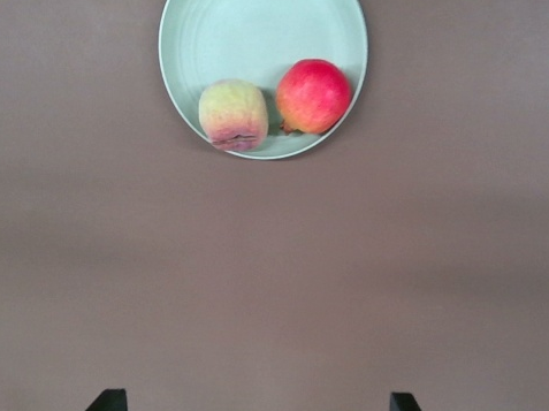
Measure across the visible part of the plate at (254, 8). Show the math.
True size ≈ 23.0 cm
Opposite edges: (159, 61), (367, 61)
Apparent size = 367 − 159 = 208 px
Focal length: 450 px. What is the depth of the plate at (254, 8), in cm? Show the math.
Depth = focal length × true size / apparent size = 450 × 23.0 / 208 = 49.8 cm
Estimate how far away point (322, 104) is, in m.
0.46
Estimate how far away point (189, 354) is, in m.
0.64
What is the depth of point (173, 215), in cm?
57.4
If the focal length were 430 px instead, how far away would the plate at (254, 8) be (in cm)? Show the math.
Depth = focal length × true size / apparent size = 430 × 23.0 / 208 = 47.5 cm
